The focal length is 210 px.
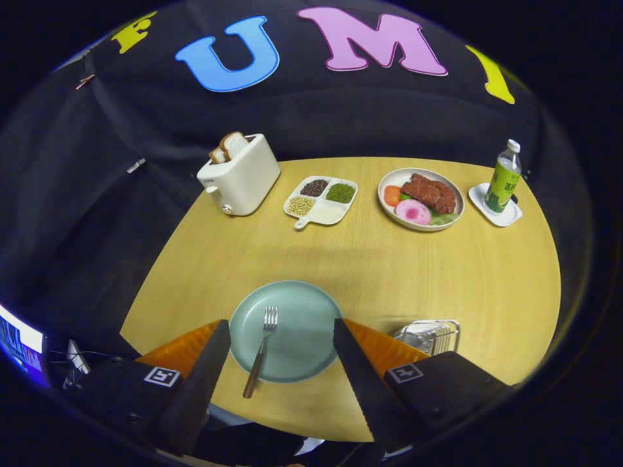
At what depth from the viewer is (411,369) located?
0.066m

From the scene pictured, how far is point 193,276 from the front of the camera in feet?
1.435

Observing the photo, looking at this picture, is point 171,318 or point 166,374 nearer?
point 166,374

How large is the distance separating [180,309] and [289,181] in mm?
484

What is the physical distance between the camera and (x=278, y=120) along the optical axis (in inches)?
22.36

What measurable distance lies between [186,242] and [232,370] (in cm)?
41.1

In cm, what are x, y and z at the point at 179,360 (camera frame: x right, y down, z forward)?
(-6.3, 7.3, 7.2)

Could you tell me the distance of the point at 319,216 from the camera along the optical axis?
1.530 ft

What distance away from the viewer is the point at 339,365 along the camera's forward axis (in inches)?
10.38

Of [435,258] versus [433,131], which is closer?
[435,258]

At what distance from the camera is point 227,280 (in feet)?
1.351

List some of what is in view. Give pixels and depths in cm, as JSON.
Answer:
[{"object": "tabletop", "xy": [446, 272], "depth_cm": 31.7}]

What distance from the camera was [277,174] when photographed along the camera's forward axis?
1.989 ft

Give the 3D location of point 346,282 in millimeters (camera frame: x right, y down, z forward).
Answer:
(63, 96, 356)

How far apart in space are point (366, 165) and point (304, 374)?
59.4cm

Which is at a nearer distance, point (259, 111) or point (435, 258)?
point (435, 258)

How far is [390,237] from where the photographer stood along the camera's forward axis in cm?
39.5

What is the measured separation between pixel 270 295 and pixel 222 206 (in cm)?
30.8
